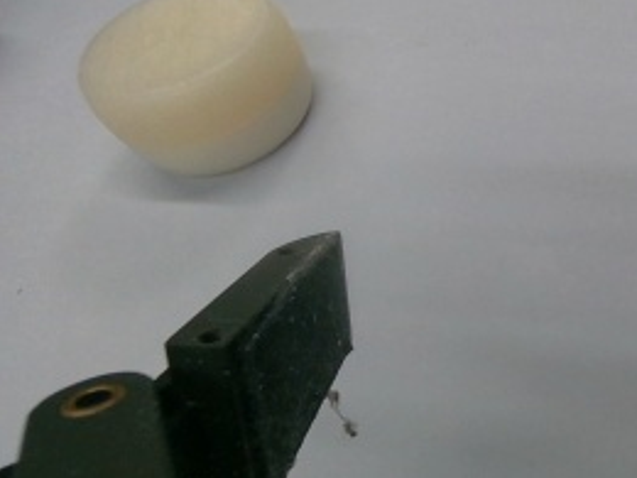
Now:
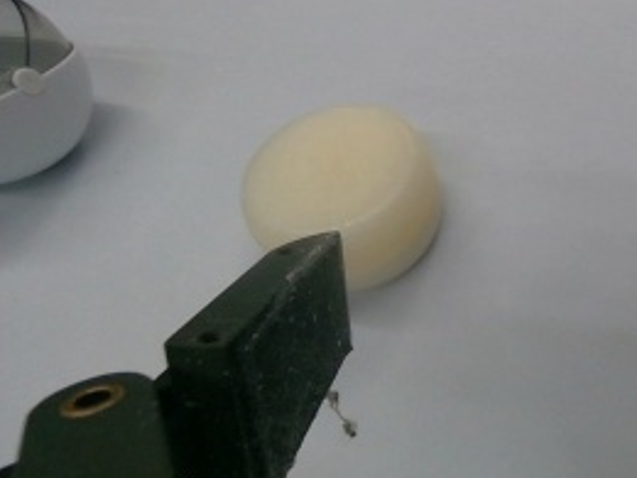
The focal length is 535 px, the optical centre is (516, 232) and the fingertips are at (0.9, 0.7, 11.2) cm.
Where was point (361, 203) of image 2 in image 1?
[202, 63]
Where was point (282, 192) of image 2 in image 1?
[122, 56]
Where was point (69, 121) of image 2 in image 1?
out of view
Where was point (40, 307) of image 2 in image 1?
out of view
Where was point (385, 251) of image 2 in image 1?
[233, 116]
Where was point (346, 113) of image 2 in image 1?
out of view
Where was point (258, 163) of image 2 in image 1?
[102, 38]
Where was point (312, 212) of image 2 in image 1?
[150, 74]
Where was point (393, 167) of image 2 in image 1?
[240, 30]
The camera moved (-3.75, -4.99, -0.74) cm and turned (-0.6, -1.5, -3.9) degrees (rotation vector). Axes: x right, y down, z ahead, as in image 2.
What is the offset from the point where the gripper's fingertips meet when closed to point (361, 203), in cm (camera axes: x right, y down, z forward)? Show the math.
Same point in image 1: (202, 63)
Lens distortion: small
Corrected for the turn = (202, 63) rotated by (0.6, 1.5, 3.9) degrees = (232, 39)
Parallax in y = 39 - 203 = -164 px
Pixels from centre = 39 - 232 = -193 px
Depth = (focal length * move down - pixels from centre * move ahead) / parallax = (535 * (-4.99) - (-193) * (-0.74)) / (-164) = (-2669.65 - 142.82) / (-164) = -2812.47 / (-164) = 17.1 cm
Right of the camera = (x - centre x) * depth / focal length = (361 - 516) * 17.1 / 535 = -5.0 cm
Down from the camera = (y - centre y) * depth / focal length = (203 - 232) * 17.1 / 535 = -0.9 cm
From the fingertips = (right, down, depth) - fingertips = (-5.0, -0.9, 17.1) - (0.9, 0.7, 11.2) = (-5.9, -1.6, 5.9) cm
Would the fingertips close on that exact spot? no
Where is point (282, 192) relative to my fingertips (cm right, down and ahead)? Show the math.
Same point in image 1: (122, 56)
Lens distortion: small
Corrected for the turn = (122, 56) rotated by (0.6, 1.5, 3.9) degrees = (155, 27)
Parallax in y = 27 - 192 = -165 px
Pixels from centre = 27 - 232 = -205 px
Depth = (focal length * move down - pixels from centre * move ahead) / parallax = (535 * (-4.99) - (-205) * (-0.74)) / (-165) = (-2669.65 - 151.7) / (-165) = -2821.35 / (-165) = 17.1 cm
Right of the camera = (x - centre x) * depth / focal length = (282 - 516) * 17.1 / 535 = -7.5 cm
Down from the camera = (y - centre y) * depth / focal length = (192 - 232) * 17.1 / 535 = -1.3 cm
From the fingertips = (right, down, depth) - fingertips = (-7.5, -1.3, 17.1) - (0.9, 0.7, 11.2) = (-8.4, -2.0, 5.9) cm
Would the fingertips close on that exact spot? no
